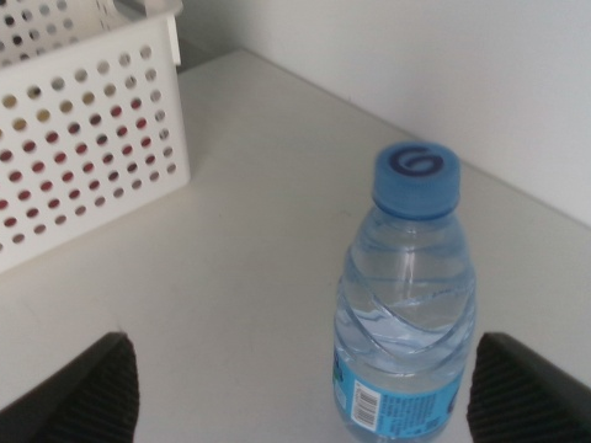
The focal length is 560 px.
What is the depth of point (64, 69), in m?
0.363
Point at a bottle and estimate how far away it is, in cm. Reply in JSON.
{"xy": [406, 303], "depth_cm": 24.4}
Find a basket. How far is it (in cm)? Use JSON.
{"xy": [35, 145], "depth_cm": 38.0}
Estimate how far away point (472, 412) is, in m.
0.117
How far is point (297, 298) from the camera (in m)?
0.396
